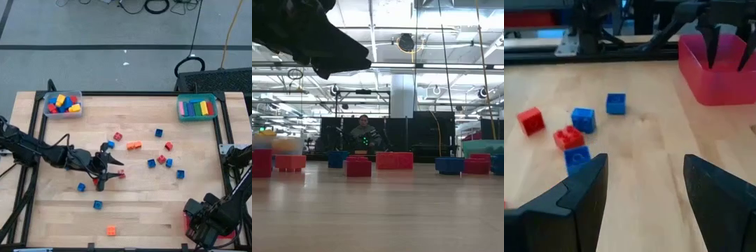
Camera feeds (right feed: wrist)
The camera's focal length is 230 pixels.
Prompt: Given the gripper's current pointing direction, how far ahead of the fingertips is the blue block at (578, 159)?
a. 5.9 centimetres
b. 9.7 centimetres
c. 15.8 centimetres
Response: c

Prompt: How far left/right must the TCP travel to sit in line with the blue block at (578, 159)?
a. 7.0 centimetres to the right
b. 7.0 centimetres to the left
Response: b

